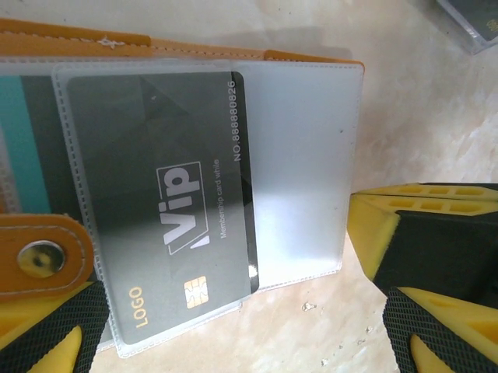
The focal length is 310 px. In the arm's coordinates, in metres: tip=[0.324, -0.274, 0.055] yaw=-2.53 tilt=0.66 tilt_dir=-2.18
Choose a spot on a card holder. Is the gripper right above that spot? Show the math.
Card holder: at (78, 37)
Going straight down, the gripper lands at: (208, 269)
Gap right in the picture ≈ -0.033 m
Gap up in the picture ≈ 0.077 m
Picture right, in the arm's axes = (cos(yaw), sin(yaw)) = (cos(-2.53), sin(-2.53)) = (-0.819, -0.574)
Picture up, in the arm's axes = (-sin(yaw), cos(yaw)) = (0.574, -0.819)
Move = gap right × picture right + gap up × picture up = -0.033 × (-0.819, -0.574) + 0.077 × (0.574, -0.819) = (0.071, -0.044) m
Target = tip + move = (0.324, -0.274) + (0.071, -0.044) = (0.395, -0.318) m
Length of the move = √(0.071² + (-0.044)²) = 0.084 m
Lined up (within 0.02 m)? 0.084 ≥ 0.02, so no
